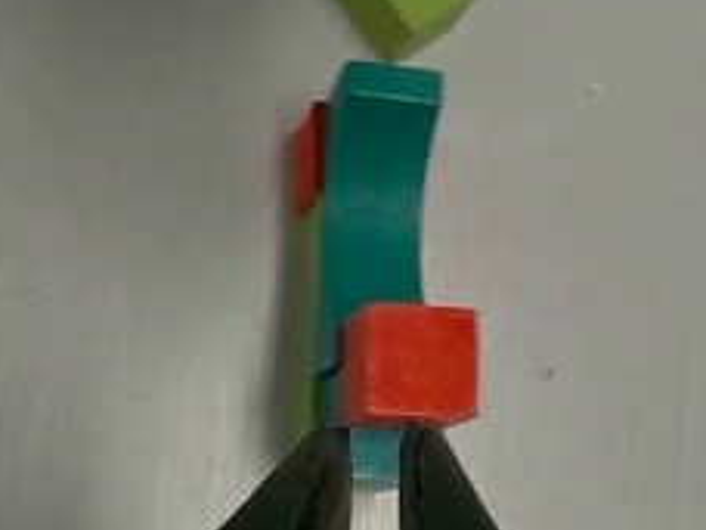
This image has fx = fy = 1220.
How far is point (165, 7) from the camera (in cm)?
33.6
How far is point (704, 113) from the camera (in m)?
0.38
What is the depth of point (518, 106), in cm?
35.9
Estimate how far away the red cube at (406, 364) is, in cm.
26.6
